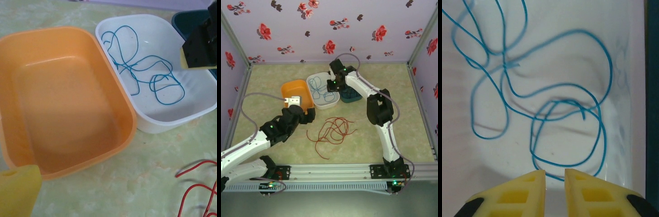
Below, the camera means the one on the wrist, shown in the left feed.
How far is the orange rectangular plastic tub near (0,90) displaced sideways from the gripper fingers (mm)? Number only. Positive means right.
-175

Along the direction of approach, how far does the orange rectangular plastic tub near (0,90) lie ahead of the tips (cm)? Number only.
15

